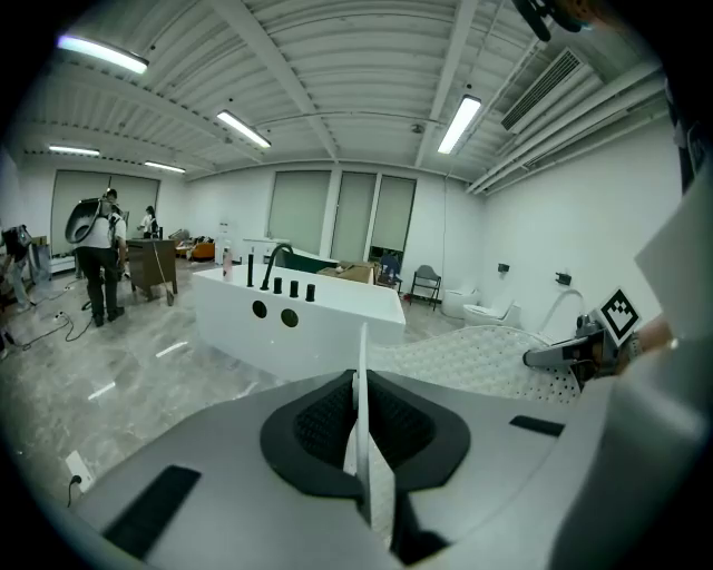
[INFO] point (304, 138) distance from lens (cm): 264.4
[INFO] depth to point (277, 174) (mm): 3672
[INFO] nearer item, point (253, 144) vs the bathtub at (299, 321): bathtub at (299, 321)
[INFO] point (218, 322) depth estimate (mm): 980
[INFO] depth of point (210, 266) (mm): 3576
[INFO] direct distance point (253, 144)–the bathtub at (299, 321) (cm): 430.2
